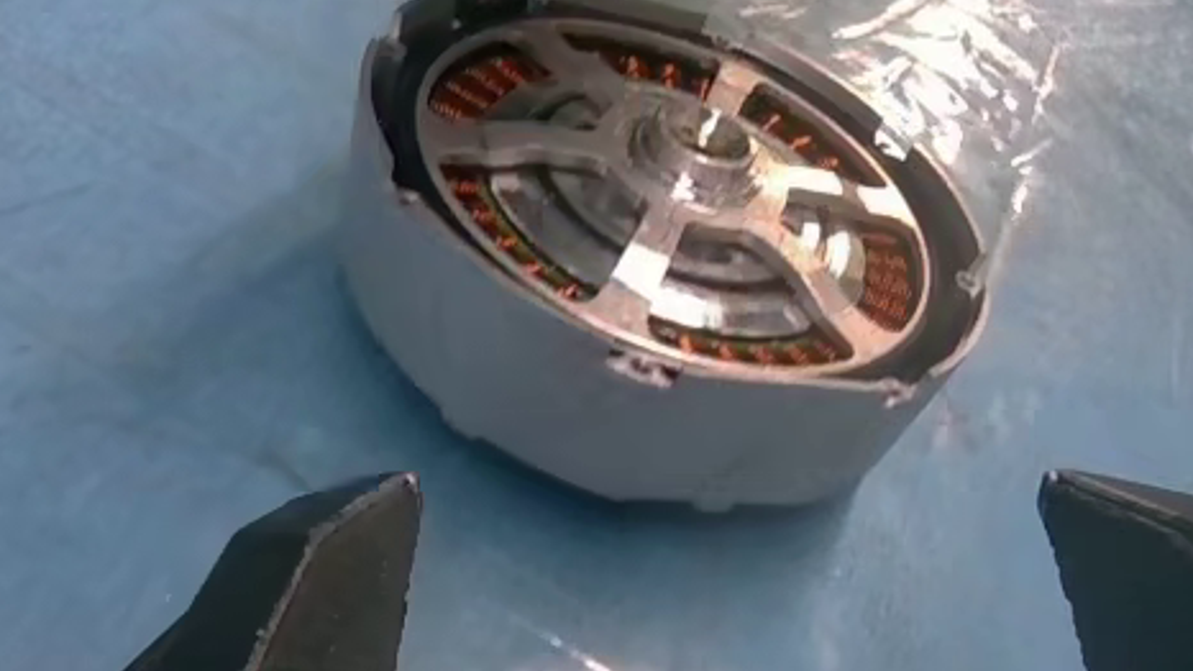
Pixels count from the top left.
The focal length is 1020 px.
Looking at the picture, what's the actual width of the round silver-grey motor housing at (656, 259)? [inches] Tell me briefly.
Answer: The round silver-grey motor housing at (656, 259) measures 3.2 inches across.
